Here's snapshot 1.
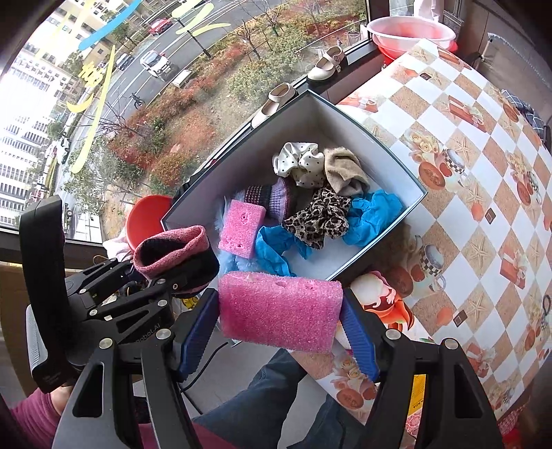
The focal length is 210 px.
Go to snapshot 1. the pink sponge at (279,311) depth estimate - 4 inches
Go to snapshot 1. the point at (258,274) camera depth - 5 inches
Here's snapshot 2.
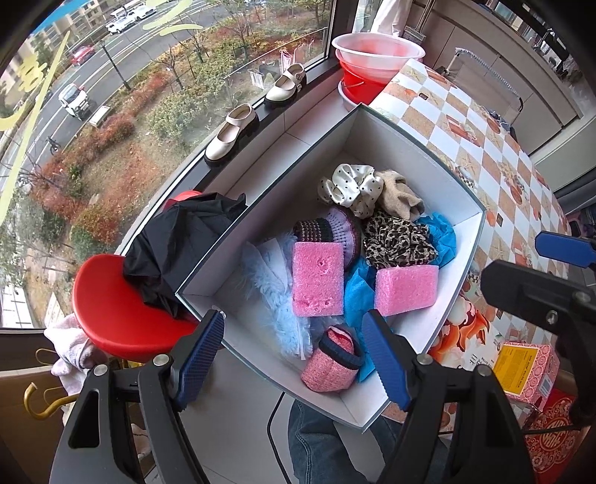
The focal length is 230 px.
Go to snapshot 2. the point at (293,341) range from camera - 8 inches
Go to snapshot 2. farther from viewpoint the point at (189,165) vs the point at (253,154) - the point at (253,154)
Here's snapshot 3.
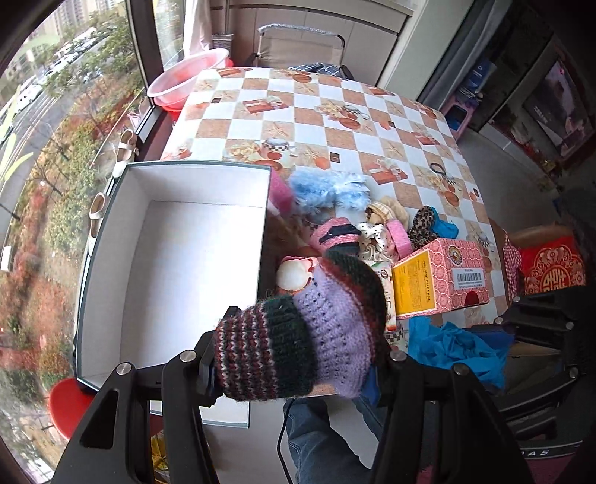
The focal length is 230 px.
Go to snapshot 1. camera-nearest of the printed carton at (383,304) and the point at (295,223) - the printed carton at (383,304)
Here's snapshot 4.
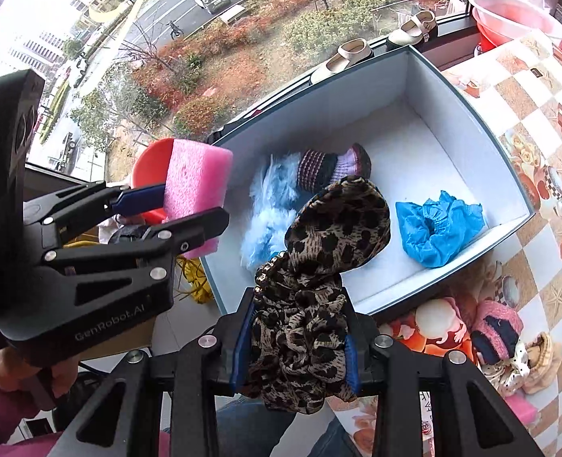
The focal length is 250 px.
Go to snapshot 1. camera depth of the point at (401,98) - 11 inches
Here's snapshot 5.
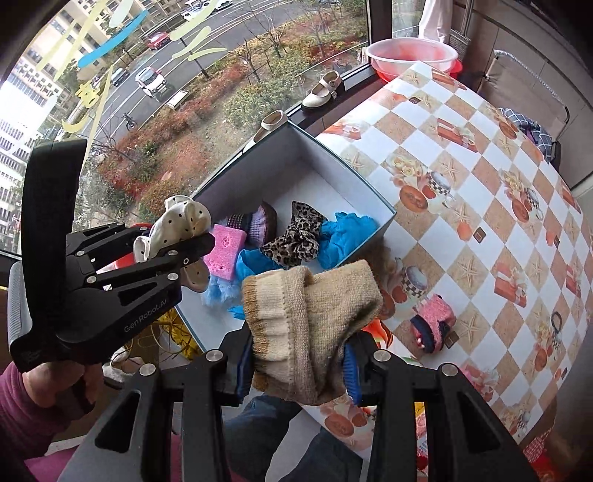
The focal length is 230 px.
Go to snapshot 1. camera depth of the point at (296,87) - 31 inches
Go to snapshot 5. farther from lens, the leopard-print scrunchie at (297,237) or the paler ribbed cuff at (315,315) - the leopard-print scrunchie
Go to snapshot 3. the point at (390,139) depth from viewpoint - 18 inches
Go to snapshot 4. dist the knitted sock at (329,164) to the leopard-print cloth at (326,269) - 7 inches
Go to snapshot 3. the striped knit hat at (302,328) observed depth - 3 inches
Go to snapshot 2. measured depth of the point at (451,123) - 14 inches
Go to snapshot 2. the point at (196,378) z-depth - 3 inches
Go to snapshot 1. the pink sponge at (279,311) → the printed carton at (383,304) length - 7 inches
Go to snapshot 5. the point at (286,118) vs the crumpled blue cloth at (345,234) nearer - the crumpled blue cloth at (345,234)
